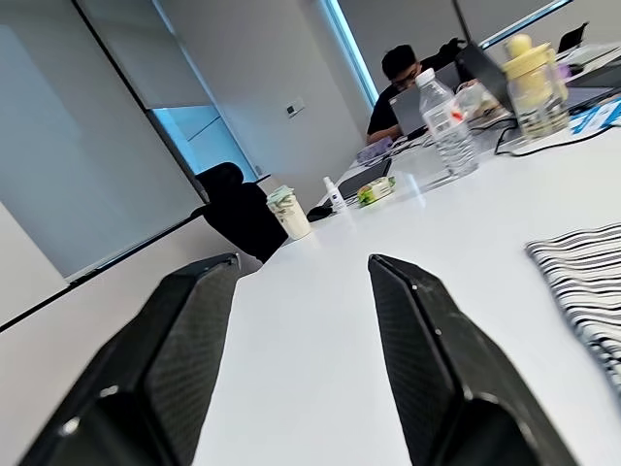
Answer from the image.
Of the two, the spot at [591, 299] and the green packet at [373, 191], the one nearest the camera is the spot at [591, 299].
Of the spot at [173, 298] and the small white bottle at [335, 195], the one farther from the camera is the small white bottle at [335, 195].
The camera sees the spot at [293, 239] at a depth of 92.9 cm.
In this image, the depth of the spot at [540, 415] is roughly 5.0 cm.
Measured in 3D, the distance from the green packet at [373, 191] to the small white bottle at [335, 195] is 13.8 cm.
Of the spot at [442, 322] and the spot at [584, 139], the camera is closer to the spot at [442, 322].
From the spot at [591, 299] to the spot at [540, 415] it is 25.9 cm.
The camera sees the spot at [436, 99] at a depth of 59.9 cm.
